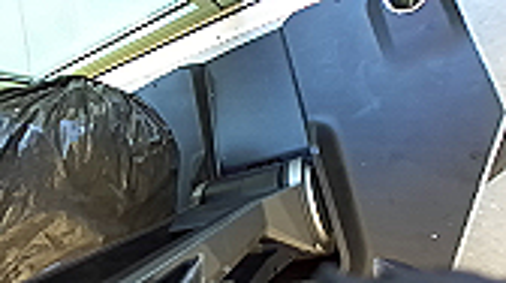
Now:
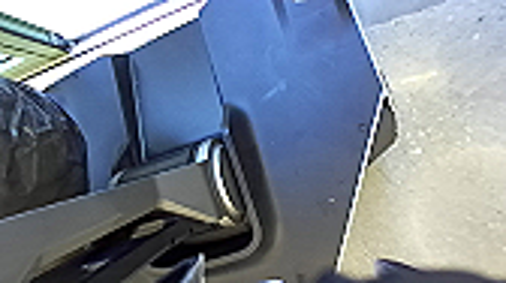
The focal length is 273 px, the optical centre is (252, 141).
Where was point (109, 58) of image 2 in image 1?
[189, 67]
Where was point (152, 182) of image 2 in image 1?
[260, 208]
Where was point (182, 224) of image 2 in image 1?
[282, 251]
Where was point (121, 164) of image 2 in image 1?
[201, 176]
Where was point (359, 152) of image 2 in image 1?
[472, 183]
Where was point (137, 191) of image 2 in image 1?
[249, 218]
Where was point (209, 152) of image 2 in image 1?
[301, 174]
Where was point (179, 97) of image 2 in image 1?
[256, 110]
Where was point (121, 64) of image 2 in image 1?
[199, 74]
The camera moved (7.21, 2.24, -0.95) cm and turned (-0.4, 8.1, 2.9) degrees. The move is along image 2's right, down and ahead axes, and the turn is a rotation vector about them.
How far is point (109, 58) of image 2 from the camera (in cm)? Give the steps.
Same point in image 1: (189, 67)
Lens distortion: small
Without the rotation = (189, 67) rotated by (0.4, -8.1, -2.9) degrees = (143, 66)
Parallax in x = 143 - 109 = 34 px
Pixels from centre = 143 - 252 = -109 px
Depth = (focal length * move right - pixels from centre * move ahead) / parallax = (273 * 7.21 - (-109) * (-0.95)) / 34 = (1968.33 - 103.55) / 34 = 1864.78 / 34 = 54.8 cm
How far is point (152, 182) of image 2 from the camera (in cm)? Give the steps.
Same point in image 1: (260, 208)
Lens distortion: small
Without the rotation = (260, 208) rotated by (0.4, -8.1, -2.9) degrees = (225, 207)
Parallax in x = 225 - 152 = 73 px
Pixels from centre = 225 - 252 = -27 px
Depth = (focal length * move right - pixels from centre * move ahead) / parallax = (273 * 7.21 - (-27) * (-0.95)) / 73 = (1968.33 - 25.65) / 73 = 1942.68 / 73 = 26.6 cm
